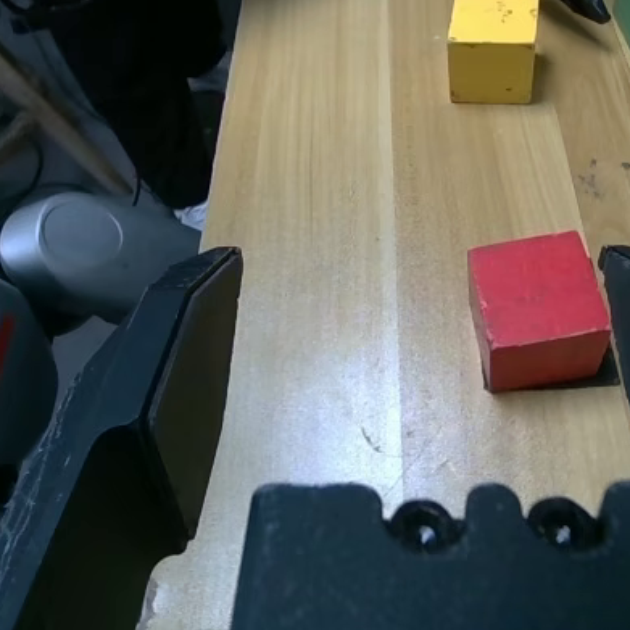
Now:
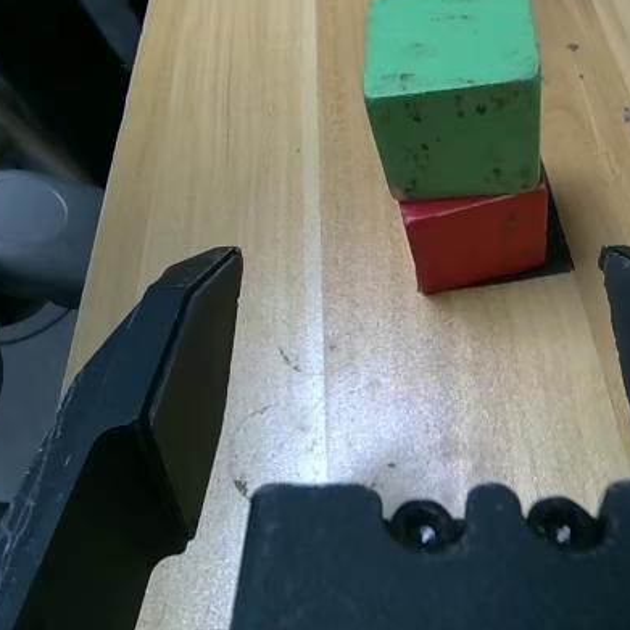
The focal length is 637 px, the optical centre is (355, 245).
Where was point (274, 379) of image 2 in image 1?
[357, 457]
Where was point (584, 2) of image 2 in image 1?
out of view
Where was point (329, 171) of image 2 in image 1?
[405, 264]
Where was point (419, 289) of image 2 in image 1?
[486, 387]
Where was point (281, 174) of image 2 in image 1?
[361, 261]
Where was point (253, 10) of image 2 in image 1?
[332, 89]
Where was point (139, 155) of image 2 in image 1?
[228, 226]
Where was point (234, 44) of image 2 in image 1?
[315, 122]
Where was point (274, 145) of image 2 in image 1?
[354, 232]
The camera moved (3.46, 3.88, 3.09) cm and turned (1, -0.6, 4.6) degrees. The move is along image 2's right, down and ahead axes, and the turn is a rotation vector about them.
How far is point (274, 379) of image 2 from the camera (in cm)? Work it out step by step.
In image 1: (357, 457)
Lens distortion: small
Corrected for the turn = (357, 457) rotated by (-1, 0.6, -4.6) degrees = (381, 468)
Shift in x = 381 - 274 = 107 px
Pixels from centre = 381 - 355 = 26 px
Depth = (focal length * move right - pixels from centre * move ahead) / shift = (637 * 3.46 - 26 * 3.09) / 107 = (2204.02 - 80.34) / 107 = 2123.68 / 107 = 19.8 cm
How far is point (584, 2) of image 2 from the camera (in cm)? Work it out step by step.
In image 1: out of view, so can't triangulate
Depth by eye: about 26.5 cm
